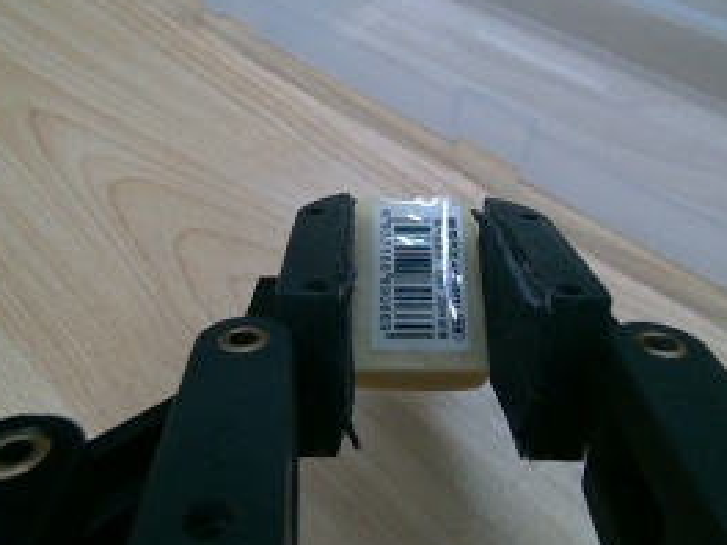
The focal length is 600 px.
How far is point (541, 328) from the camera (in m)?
0.075
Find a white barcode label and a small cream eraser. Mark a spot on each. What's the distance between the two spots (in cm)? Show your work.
White barcode label: pixel (419, 276), depth ≈ 9.8 cm
Small cream eraser: pixel (419, 323), depth ≈ 9.4 cm
Difference in the image plane ≈ 0.7 cm
Depth difference = 9.8 - 9.4 = 0.4 cm
Distance = √(difference in the image plane² + depth difference²) = √(0.7² + 0.4²) = 0.8 cm
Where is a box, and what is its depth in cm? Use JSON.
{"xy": [684, 48], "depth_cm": 18.6}
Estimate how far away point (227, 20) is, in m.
0.218
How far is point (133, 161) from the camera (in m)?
0.177
